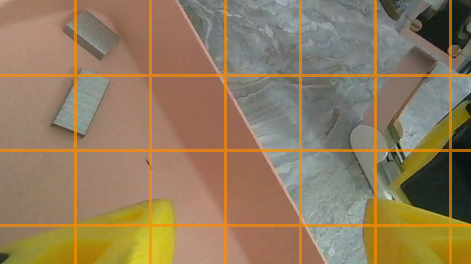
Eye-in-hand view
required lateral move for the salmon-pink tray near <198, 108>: left
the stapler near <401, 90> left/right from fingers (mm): 77 to the right
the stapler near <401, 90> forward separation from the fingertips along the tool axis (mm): 123
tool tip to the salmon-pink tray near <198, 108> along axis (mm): 69
